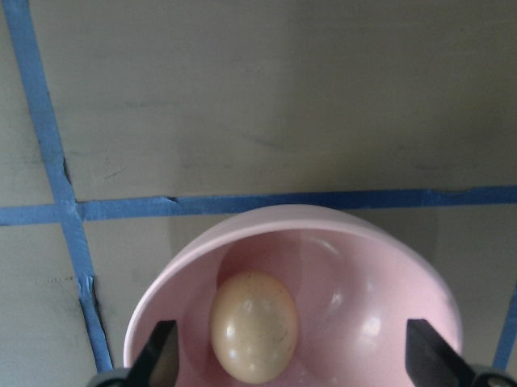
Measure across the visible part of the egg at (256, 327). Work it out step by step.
True size: about 4.1 cm
Endpoints: (210, 327), (298, 327)
Size in pixels = 298 - 210 = 88 px
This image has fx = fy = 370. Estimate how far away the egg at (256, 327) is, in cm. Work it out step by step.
Distance from the camera = focal length * true size / size in pixels = 370 * 4.1 / 88 = 17.2 cm
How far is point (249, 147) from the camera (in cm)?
16.9
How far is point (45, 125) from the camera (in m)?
0.163
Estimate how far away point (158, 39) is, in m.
0.152
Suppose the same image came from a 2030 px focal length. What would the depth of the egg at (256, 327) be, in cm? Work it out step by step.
Distance from the camera = focal length * true size / size in pixels = 2030 * 4.1 / 88 = 94.6 cm
